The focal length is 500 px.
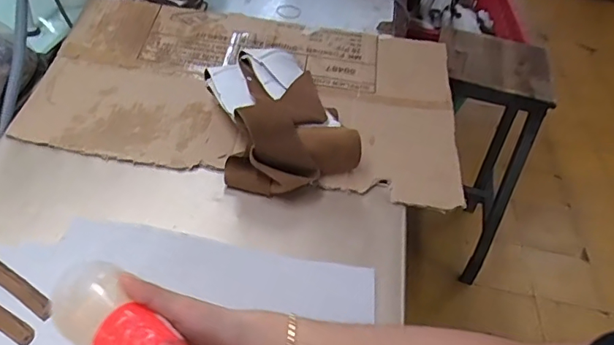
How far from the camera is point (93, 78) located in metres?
0.702

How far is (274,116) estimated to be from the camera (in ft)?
1.998

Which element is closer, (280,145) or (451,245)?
(280,145)

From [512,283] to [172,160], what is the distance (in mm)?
1250

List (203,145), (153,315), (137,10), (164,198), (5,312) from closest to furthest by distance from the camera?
(153,315) → (5,312) → (164,198) → (203,145) → (137,10)

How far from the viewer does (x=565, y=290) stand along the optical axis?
1.544 metres

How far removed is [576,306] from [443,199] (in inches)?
44.39

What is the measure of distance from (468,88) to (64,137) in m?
0.865

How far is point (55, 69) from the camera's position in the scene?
0.702 m

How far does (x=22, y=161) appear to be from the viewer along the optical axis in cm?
60.0

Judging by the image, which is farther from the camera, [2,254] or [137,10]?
[137,10]

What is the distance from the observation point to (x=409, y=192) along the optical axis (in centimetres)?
63.2

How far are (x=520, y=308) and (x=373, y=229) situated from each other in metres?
1.037

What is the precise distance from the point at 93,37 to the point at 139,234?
38.6 cm

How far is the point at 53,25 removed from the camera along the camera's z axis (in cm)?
77.7

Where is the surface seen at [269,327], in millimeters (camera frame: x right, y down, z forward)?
(-31, 125, 402)

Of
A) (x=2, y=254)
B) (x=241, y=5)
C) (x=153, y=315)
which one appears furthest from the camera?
(x=241, y=5)

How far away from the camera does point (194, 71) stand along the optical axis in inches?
29.16

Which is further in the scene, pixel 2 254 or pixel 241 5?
pixel 241 5

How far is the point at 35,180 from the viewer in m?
0.579

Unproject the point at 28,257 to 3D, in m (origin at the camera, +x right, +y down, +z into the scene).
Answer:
(-0.291, 0.089, 0.497)

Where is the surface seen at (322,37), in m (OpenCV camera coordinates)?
(0.024, -0.220, 0.828)

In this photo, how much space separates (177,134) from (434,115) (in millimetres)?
362
